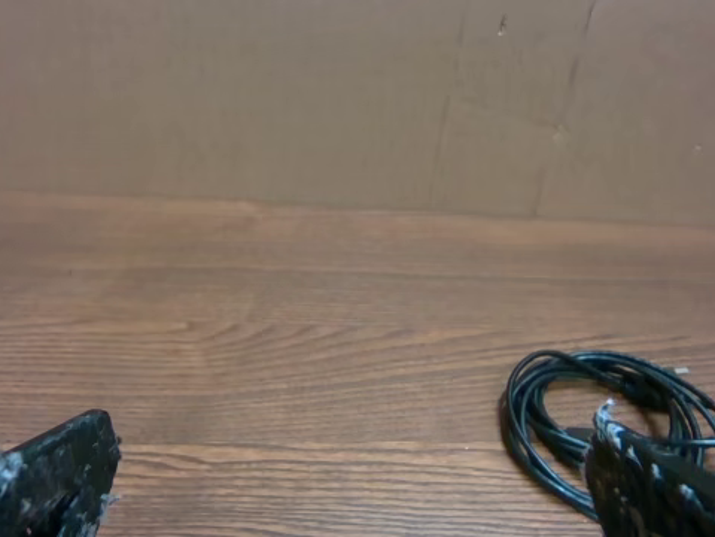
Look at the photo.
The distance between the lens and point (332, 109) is 0.560 m.
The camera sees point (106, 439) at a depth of 0.092 m.
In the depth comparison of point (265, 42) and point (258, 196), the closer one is point (265, 42).
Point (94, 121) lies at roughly 0.544 m from the camera.
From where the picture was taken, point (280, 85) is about 0.542 m away.
